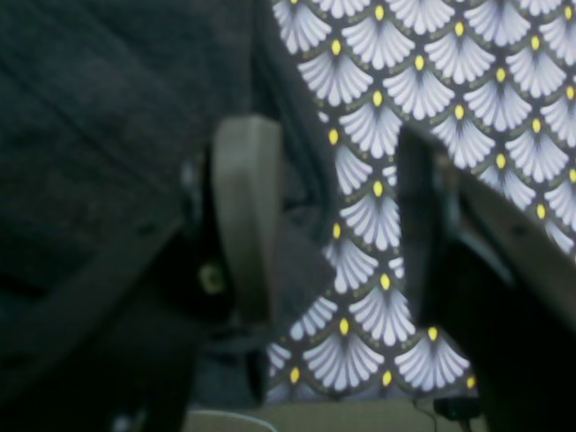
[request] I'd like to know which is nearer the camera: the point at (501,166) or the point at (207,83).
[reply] The point at (207,83) is closest.
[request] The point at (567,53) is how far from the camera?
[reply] Estimated at 215 millimetres.
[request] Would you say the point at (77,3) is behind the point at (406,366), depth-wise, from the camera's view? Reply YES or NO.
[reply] NO
